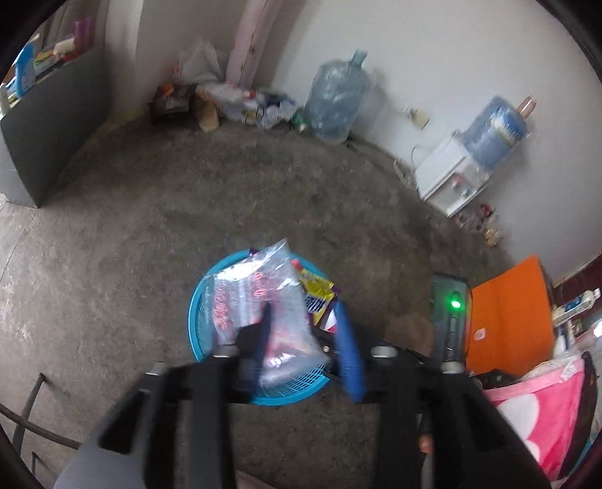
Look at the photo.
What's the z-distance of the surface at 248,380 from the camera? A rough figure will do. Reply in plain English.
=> The camera is 7 cm from the surface at 248,380.
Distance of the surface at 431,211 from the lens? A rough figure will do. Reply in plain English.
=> 107 cm, roughly.
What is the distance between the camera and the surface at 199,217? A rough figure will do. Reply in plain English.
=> Looks like 60 cm.
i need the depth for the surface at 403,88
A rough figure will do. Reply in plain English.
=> Roughly 87 cm.
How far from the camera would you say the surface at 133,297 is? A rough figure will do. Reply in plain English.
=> 44 cm from the camera.
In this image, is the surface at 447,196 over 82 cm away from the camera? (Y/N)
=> Y
